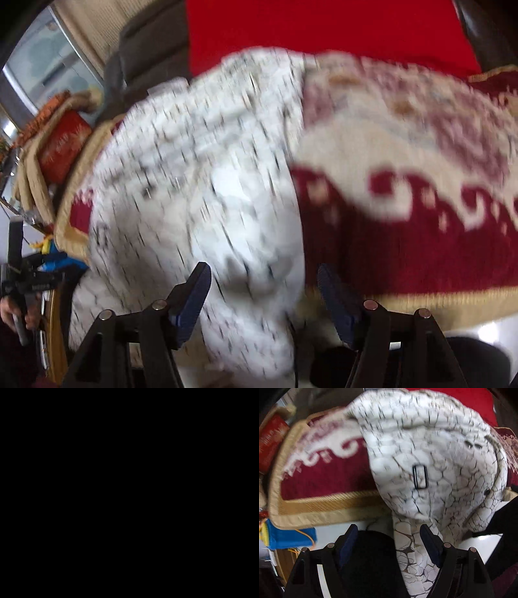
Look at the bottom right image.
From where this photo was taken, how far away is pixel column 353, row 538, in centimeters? ~9.5 centimeters.
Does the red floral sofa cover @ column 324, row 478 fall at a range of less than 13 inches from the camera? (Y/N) Y.
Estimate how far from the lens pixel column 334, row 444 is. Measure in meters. ~0.178 meters.
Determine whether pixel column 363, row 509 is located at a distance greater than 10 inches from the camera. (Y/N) N.
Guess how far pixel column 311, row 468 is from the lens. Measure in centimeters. ~17.5 centimeters.
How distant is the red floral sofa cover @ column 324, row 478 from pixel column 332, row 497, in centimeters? ~4.3 centimeters.
